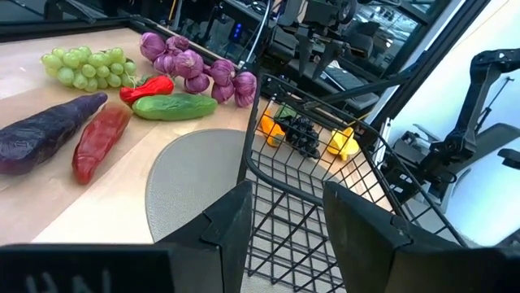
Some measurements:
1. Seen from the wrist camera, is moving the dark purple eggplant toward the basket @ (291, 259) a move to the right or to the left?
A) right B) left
A)
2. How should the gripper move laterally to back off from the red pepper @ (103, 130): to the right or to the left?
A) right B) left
A)
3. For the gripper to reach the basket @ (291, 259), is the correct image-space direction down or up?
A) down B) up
A)
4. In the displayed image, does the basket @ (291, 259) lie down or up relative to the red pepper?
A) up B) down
B)
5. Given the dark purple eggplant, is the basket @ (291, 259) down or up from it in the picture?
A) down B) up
A)
